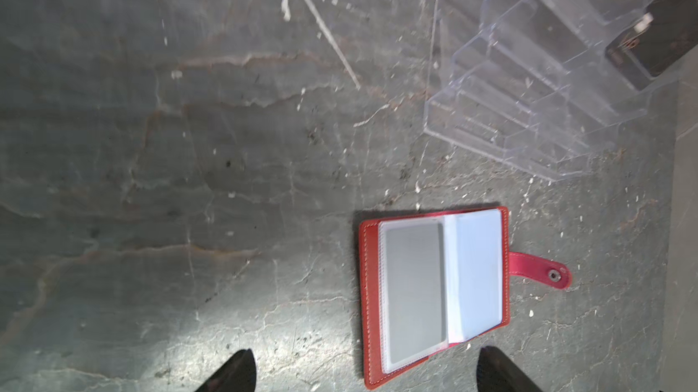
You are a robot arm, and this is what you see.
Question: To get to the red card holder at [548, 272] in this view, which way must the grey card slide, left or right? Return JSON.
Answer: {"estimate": "right"}

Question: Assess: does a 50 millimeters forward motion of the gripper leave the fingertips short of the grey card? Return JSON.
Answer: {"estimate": true}

